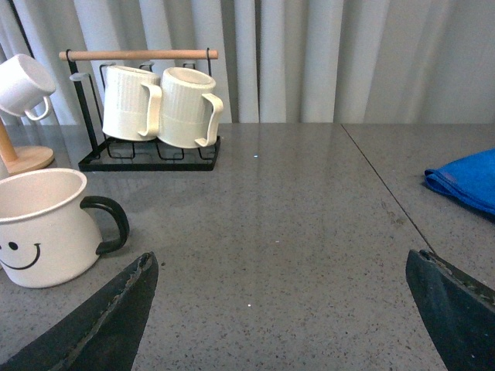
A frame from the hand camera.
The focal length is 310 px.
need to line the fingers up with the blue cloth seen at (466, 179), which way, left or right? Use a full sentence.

The side of the gripper that the blue cloth is on is the right.

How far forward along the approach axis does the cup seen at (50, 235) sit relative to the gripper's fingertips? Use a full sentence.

The forward offset of the cup seen at (50, 235) from the gripper's fingertips along the gripper's axis is 133 mm.

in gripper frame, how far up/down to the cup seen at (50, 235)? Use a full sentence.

The TCP, moving up or down in the gripper's frame to center on the cup seen at (50, 235), needs to go 98 mm down.

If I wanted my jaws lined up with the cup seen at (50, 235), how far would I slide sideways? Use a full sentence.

Taken left-right from the claw, the cup seen at (50, 235) is located 180 mm left.

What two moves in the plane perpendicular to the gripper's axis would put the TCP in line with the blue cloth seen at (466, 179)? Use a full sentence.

The sideways and vertical offset from the gripper's axis to the blue cloth seen at (466, 179) is 296 mm right and 132 mm down.

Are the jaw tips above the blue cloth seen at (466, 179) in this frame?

No.

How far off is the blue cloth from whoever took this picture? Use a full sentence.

The camera sees the blue cloth at a depth of 425 mm.

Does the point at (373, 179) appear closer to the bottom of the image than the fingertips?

No.

